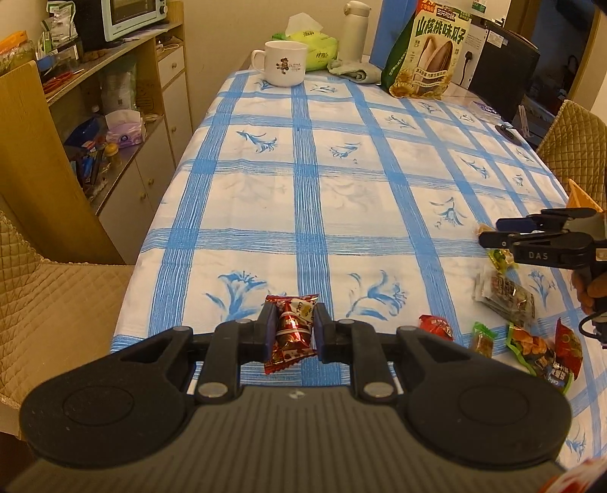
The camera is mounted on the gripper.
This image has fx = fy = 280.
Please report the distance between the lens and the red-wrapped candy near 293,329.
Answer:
13.3 cm
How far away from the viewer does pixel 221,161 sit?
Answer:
32.5 cm
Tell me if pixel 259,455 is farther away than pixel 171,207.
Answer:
no
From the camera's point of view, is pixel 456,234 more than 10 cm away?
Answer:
yes
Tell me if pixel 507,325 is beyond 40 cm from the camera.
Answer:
no
